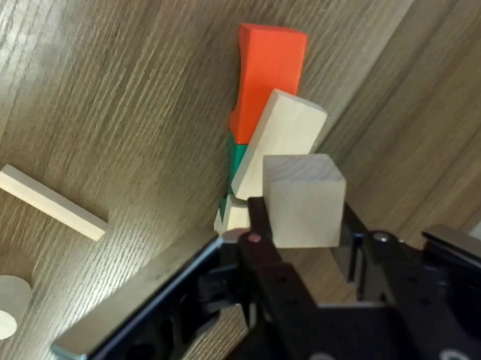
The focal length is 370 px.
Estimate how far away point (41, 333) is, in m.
0.286
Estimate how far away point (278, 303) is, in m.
0.088
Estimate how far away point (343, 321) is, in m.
0.090
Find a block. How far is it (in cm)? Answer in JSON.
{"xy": [303, 180], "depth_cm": 14.5}
